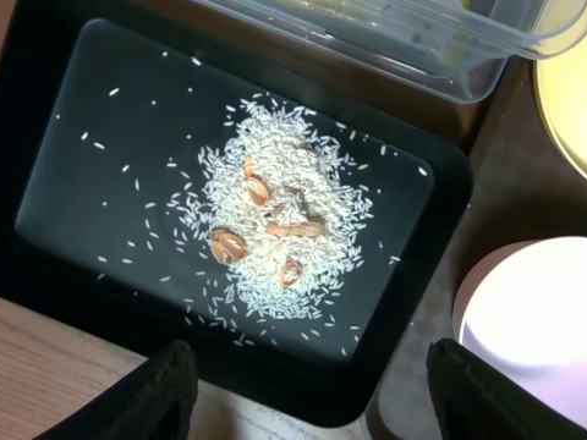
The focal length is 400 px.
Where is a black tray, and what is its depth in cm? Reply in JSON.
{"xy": [18, 260], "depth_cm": 26.8}
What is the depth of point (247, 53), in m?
0.227
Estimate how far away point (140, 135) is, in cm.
26.0
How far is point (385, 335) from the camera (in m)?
0.259
